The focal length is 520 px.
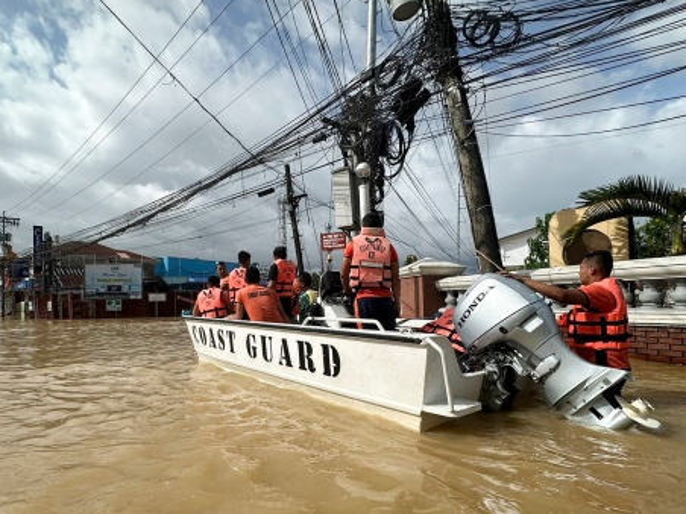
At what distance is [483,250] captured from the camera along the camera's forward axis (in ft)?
27.2

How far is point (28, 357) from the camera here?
986cm

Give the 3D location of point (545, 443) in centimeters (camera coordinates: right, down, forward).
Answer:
(124, 115, 329)

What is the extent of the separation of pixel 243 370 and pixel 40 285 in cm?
3578

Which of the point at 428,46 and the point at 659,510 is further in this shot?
the point at 428,46

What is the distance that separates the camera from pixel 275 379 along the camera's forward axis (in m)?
5.34

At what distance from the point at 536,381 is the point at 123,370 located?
5.89 metres

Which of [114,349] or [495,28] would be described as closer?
[495,28]

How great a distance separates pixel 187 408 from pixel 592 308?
3381 millimetres

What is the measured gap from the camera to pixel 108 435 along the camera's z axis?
3.70 m

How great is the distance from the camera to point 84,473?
2880 mm

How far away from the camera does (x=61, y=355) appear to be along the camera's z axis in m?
10.0

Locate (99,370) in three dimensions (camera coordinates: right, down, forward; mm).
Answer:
(-3575, 1670, 7441)

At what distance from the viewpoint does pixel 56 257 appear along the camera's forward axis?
3540 centimetres

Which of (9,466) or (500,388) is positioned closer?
(9,466)

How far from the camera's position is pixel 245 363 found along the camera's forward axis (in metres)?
5.98

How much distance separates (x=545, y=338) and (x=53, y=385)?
5628mm

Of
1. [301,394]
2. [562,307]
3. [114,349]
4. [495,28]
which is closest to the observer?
[301,394]

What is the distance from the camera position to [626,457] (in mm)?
3011

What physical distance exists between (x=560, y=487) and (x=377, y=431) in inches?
50.7

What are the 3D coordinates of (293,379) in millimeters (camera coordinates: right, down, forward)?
(-475, 1170, 4937)

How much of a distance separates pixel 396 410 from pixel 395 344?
1.62 feet

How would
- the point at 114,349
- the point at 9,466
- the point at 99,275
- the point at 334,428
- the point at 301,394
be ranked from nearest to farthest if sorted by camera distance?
the point at 9,466, the point at 334,428, the point at 301,394, the point at 114,349, the point at 99,275
